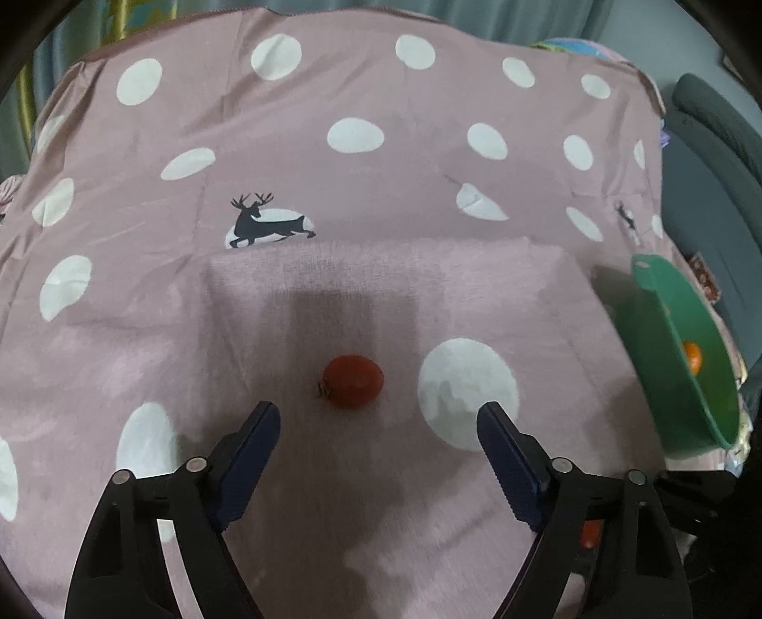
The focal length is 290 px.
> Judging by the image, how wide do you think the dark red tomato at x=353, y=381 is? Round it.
3 cm
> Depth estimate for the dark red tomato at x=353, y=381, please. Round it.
14 cm
